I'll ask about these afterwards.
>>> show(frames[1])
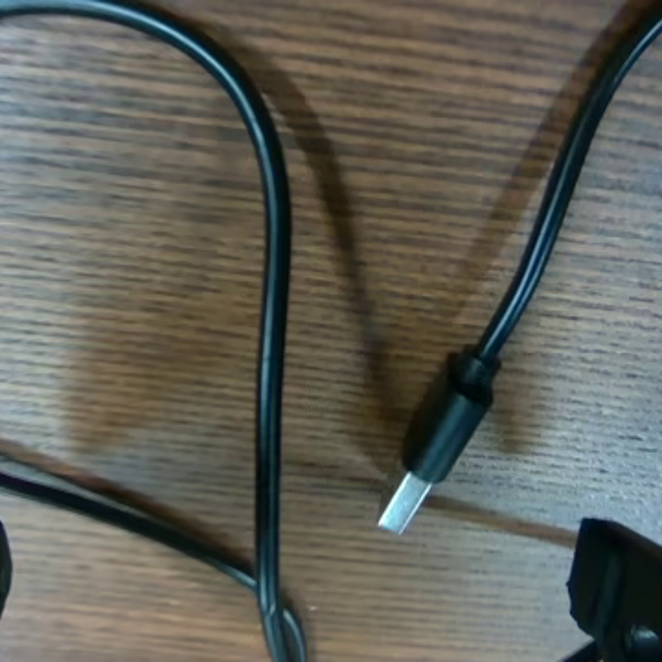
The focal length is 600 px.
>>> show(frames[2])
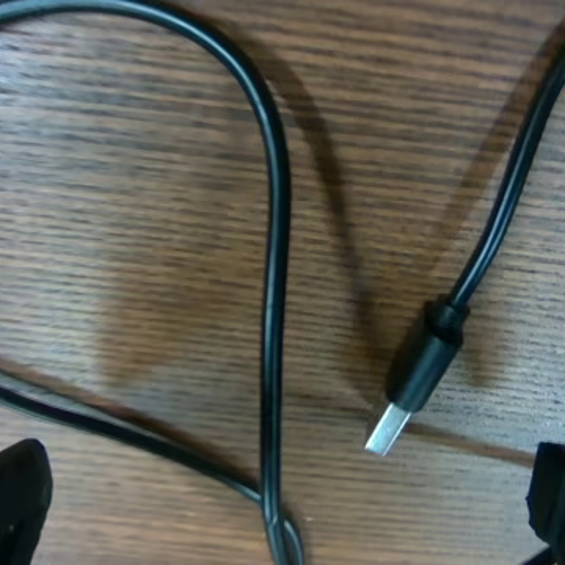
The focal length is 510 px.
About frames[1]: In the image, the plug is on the right.
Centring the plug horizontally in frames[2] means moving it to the left.
